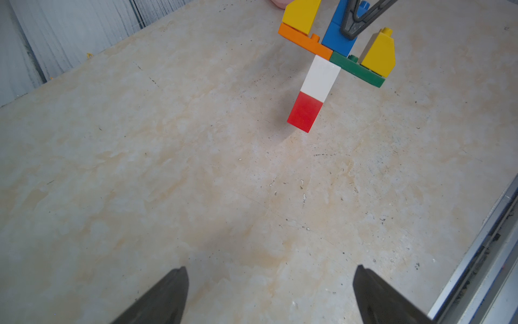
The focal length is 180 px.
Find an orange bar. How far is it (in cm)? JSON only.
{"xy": [302, 40], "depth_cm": 17.6}
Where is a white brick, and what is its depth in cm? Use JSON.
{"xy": [321, 78], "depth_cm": 21.4}
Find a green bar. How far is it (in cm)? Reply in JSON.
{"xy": [358, 71], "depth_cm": 18.3}
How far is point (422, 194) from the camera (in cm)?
24.4
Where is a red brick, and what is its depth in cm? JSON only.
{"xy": [304, 112], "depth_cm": 24.2}
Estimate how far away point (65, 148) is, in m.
0.339
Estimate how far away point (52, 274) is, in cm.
25.7
